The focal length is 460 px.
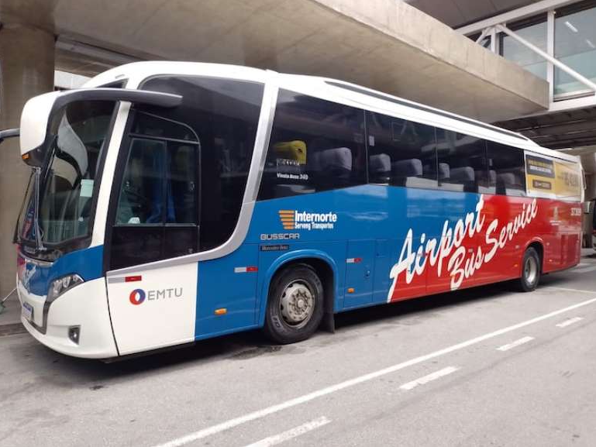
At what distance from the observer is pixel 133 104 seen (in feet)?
14.6

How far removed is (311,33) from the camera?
986cm

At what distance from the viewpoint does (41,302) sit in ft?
14.7

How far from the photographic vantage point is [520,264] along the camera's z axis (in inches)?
397

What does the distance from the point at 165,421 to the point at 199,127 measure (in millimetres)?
2884

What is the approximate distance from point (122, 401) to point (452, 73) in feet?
39.4

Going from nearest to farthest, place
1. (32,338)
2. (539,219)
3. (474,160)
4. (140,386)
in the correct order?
1. (140,386)
2. (32,338)
3. (474,160)
4. (539,219)

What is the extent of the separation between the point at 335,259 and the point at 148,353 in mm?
2663

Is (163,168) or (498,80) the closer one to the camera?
(163,168)

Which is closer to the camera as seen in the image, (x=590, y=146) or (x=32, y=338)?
(x=32, y=338)

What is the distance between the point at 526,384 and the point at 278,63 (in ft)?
30.4

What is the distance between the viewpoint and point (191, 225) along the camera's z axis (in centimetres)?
478

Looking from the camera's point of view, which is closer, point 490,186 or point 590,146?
point 490,186

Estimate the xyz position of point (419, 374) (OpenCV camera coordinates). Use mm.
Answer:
(1277, 1586, 4812)

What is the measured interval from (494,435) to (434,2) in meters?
20.6

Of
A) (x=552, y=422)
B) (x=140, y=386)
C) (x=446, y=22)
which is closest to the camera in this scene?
(x=552, y=422)

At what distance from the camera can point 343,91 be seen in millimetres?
6396

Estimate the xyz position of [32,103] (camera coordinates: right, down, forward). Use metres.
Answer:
(-2.37, -1.07, 4.08)

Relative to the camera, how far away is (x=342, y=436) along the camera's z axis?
342cm

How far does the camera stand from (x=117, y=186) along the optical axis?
4.33 meters

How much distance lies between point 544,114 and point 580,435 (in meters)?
15.9

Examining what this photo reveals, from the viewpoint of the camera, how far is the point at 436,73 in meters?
12.7

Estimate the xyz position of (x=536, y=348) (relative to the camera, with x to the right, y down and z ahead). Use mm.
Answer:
(3066, 1603, 5892)
